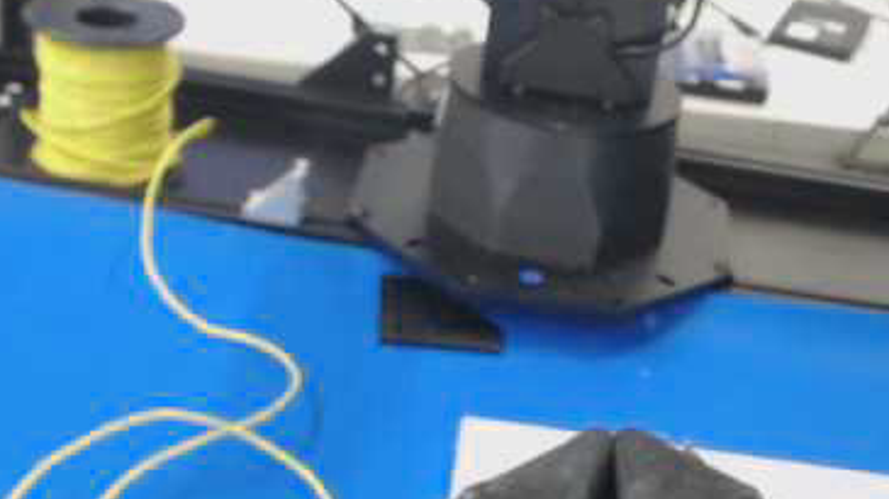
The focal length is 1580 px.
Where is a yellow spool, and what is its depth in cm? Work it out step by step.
Location: (108, 81)
Endpoints: (35, 81), (176, 91)
Apparent size = sqrt((176 - 35)**2 + (91 - 81)**2) = 141 px
Actual size ~ 6.8 cm
Distance from the camera = focal length * actual size / apparent size = 1580 * 6.8 / 141 = 76.2 cm
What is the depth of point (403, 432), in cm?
65.7
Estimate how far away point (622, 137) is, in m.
0.713
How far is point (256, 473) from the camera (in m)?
0.616
